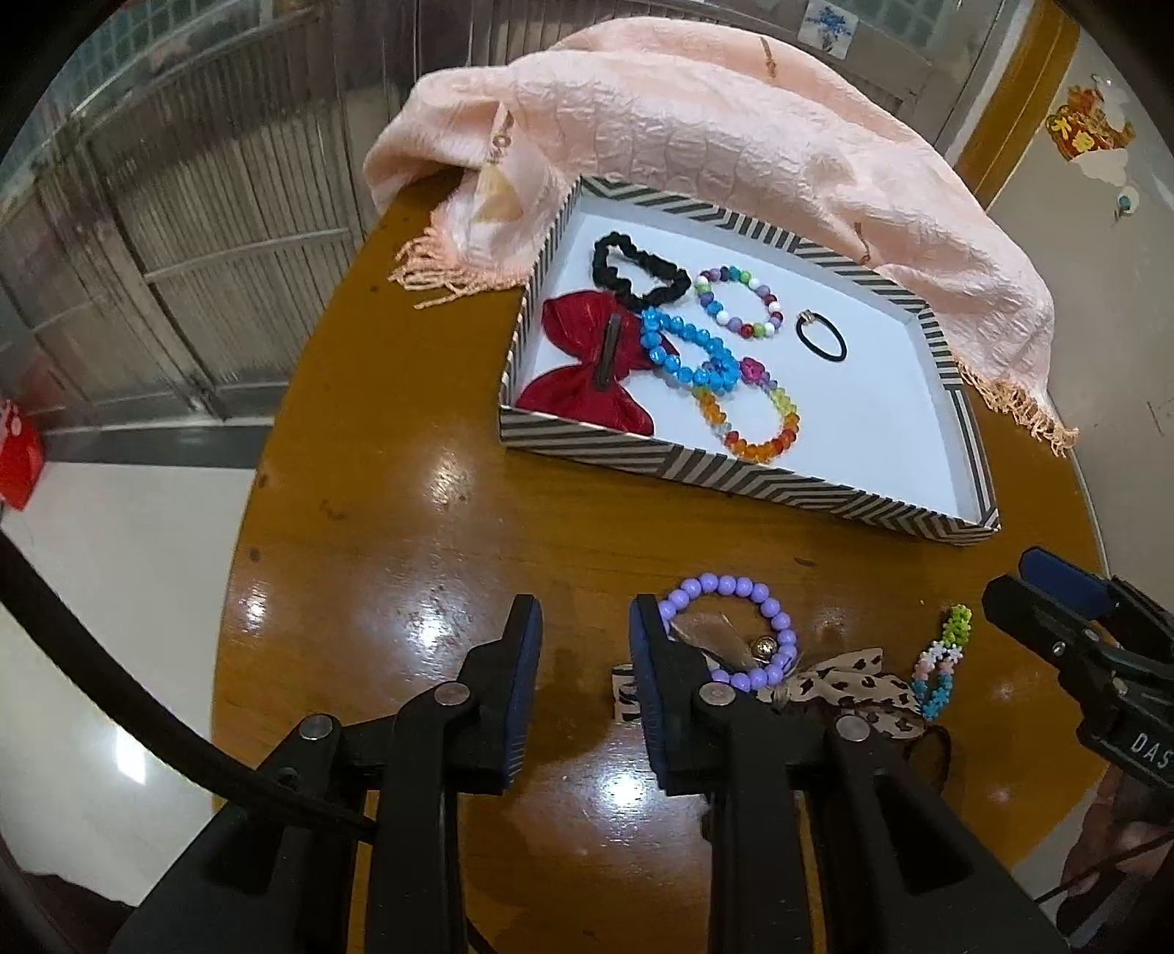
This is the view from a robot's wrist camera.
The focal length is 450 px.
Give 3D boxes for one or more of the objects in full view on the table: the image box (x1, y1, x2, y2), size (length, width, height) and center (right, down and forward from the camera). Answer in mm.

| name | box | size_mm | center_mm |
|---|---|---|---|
| striped shallow box | [498, 178, 1000, 545] | [328, 130, 31] | [128, -41, 241] |

